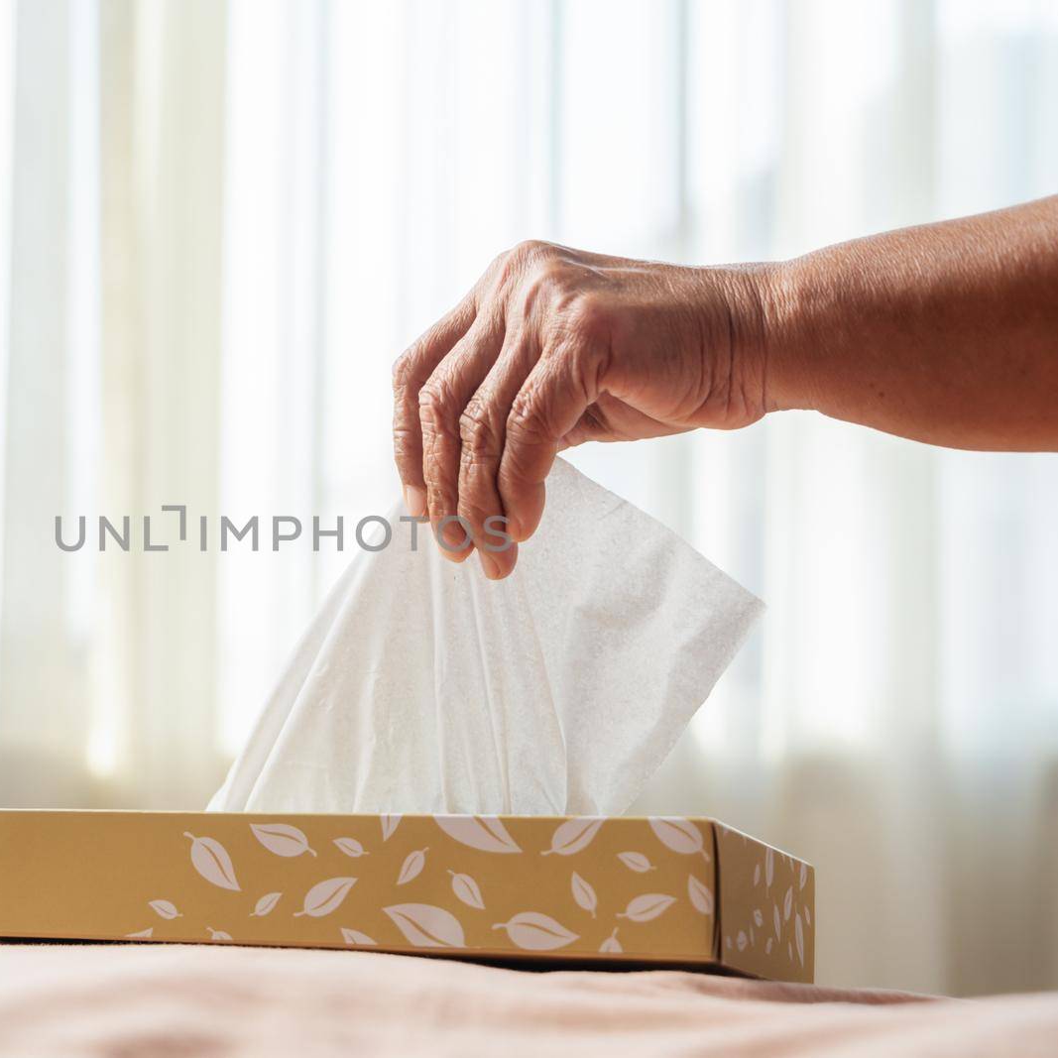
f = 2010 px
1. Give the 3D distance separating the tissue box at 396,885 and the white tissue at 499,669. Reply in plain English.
Roughly 97 mm.
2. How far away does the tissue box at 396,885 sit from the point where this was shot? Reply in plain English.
It's 515 mm away.
